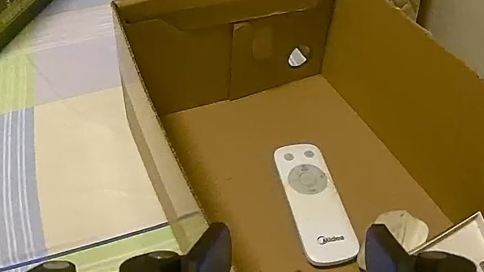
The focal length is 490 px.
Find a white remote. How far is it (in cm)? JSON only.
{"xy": [315, 203], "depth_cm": 37.4}
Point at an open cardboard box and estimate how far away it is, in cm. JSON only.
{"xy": [443, 86], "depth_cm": 36.2}
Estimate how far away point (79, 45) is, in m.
0.510
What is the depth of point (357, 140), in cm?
45.4
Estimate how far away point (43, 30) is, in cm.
52.1
